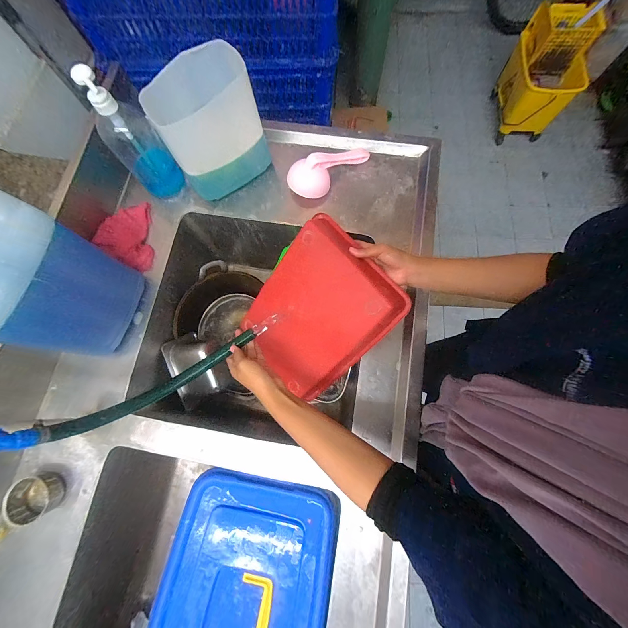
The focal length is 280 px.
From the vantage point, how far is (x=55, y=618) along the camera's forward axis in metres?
0.506

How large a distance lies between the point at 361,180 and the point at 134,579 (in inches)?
40.67

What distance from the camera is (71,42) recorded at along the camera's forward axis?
0.842m

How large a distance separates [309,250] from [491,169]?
5.078 feet

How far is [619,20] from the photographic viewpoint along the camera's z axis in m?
1.245

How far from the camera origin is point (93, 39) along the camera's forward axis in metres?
0.577

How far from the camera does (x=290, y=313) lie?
560 mm

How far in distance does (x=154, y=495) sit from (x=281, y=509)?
1.405 feet

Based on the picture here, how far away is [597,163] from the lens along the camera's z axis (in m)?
1.347

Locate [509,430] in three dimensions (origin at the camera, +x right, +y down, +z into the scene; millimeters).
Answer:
(167, 99, 236)

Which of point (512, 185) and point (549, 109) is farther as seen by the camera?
point (512, 185)

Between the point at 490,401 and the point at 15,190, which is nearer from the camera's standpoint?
the point at 490,401

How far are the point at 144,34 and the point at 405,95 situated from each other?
1.356 meters

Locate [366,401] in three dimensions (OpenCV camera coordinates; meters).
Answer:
(0.102, 0.168, 0.531)

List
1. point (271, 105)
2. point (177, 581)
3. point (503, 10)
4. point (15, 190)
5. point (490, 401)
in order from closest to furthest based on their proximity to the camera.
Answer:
point (490, 401) < point (177, 581) < point (15, 190) < point (271, 105) < point (503, 10)

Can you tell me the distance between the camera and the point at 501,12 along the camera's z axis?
1576mm

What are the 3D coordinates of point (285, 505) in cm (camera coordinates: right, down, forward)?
(-5.2, 35.6, 51.2)

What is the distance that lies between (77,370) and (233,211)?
456mm

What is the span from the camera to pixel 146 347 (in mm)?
620

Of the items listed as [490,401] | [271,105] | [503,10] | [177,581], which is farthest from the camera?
[503,10]

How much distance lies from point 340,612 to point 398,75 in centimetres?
202.6

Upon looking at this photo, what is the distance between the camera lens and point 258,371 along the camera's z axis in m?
0.441

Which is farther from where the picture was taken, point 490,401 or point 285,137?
point 285,137
